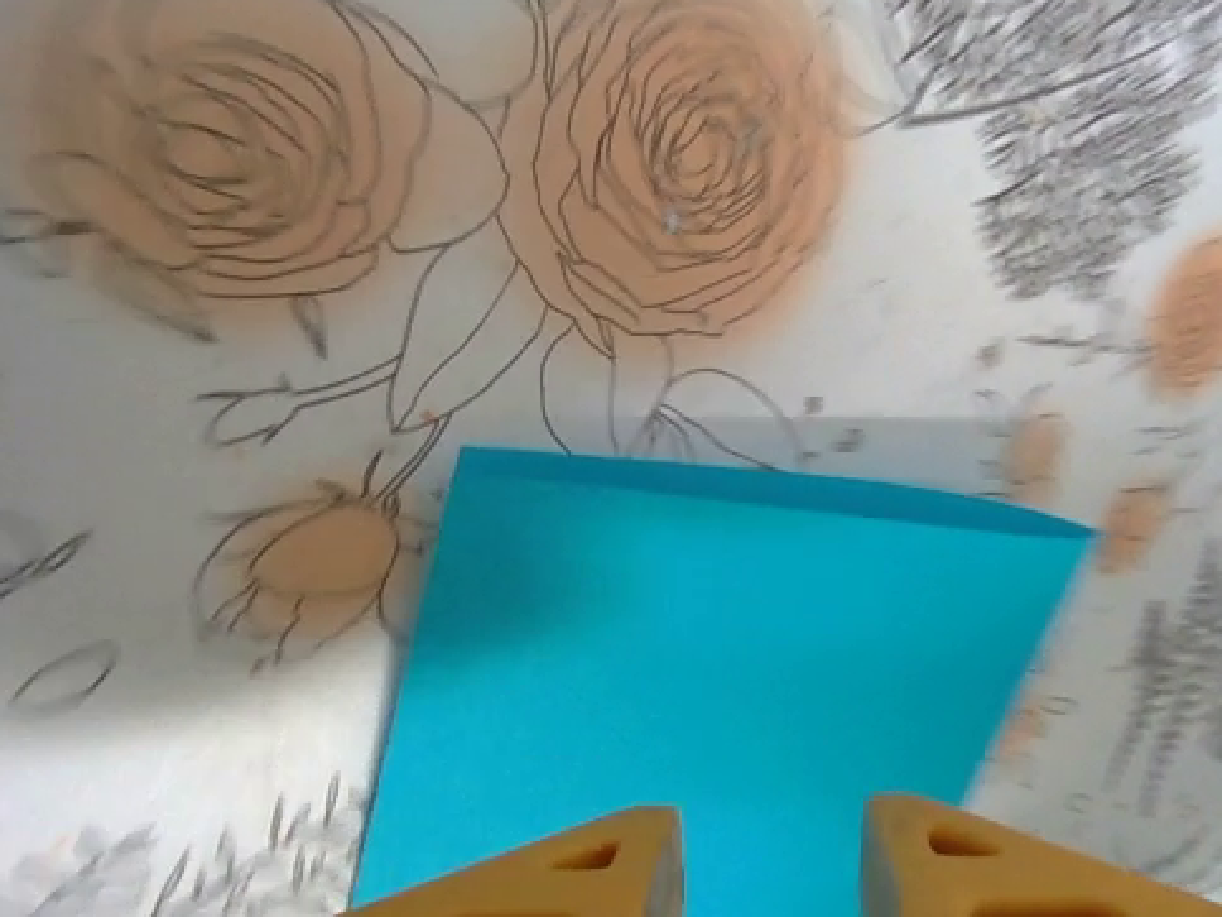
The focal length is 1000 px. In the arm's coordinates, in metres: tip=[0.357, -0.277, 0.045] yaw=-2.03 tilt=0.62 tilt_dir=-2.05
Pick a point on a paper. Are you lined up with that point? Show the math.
Paper: at (753, 653)
Going straight down, the gripper lands at: (604, 672)
Error right in the image ≈ 0.021 m
Error up in the image ≈ -0.005 m
Image right, in the arm's axes = (cos(yaw), sin(yaw)) = (cos(-2.03), sin(-2.03)) = (-0.443, -0.896)
Image up, in the arm's axes = (-sin(yaw), cos(yaw)) = (0.896, -0.443)
Move = error right × image right + error up × image up = 0.021 × (-0.443, -0.896) + (-0.005) × (0.896, -0.443) = (-0.014, -0.017) m
Target = tip + move = (0.357, -0.277) + (-0.014, -0.017) = (0.343, -0.294) m
Distance to move = √((-0.014)² + (-0.017)²) = 0.022 m
Lined up (within 0.02 m)? 0.022 ≥ 0.02, so no
